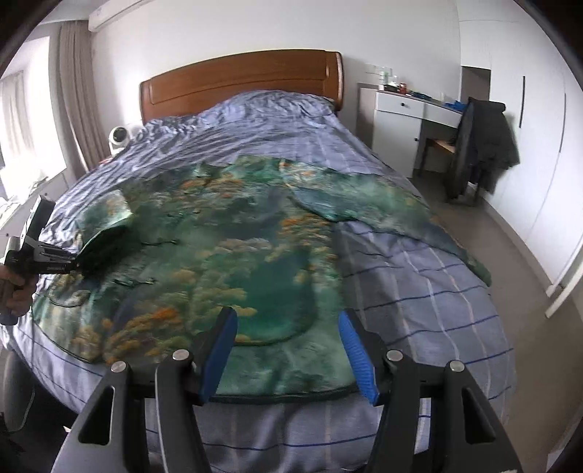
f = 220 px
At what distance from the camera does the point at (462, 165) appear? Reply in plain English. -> It's roughly 117.8 centimeters from the lens.
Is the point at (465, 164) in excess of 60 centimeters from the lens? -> yes
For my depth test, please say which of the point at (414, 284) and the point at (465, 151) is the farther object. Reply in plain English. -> Farther: the point at (465, 151)
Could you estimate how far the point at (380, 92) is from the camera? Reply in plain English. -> 121.5 centimeters, roughly.
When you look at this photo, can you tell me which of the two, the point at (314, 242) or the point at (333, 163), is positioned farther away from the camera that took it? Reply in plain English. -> I'd go with the point at (333, 163).
